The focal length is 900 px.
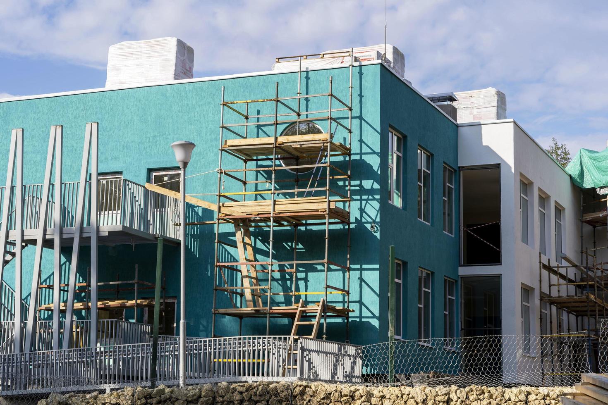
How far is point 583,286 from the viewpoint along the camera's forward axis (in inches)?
1352

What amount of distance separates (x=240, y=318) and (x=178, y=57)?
29.4 ft

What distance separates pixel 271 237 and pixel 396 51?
8.78m

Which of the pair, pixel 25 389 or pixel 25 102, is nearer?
pixel 25 389

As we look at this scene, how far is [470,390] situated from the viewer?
1709 cm

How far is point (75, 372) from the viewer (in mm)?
20062

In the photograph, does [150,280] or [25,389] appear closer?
[25,389]

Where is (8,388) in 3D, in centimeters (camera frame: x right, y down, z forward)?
(-670, 422, 2052)

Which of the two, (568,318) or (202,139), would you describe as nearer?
(202,139)

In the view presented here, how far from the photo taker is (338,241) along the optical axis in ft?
74.4

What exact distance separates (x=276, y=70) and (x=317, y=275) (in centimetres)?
626

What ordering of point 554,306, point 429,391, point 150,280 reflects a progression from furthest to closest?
point 554,306 > point 150,280 > point 429,391

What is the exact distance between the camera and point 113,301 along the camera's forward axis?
24266mm

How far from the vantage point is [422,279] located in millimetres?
25453

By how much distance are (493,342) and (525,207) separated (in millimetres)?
5158

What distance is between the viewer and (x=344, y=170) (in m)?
23.1

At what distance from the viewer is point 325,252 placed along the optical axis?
22.0m

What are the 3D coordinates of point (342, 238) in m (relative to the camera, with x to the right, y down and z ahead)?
(0.97, 0.90, 22.67)

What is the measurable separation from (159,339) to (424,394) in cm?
793

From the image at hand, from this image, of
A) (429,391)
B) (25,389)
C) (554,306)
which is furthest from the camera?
(554,306)

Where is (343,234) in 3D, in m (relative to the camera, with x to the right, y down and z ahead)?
(1.00, 0.82, 22.69)

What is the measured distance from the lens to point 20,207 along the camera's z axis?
73.8 feet

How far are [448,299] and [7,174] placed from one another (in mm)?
13131
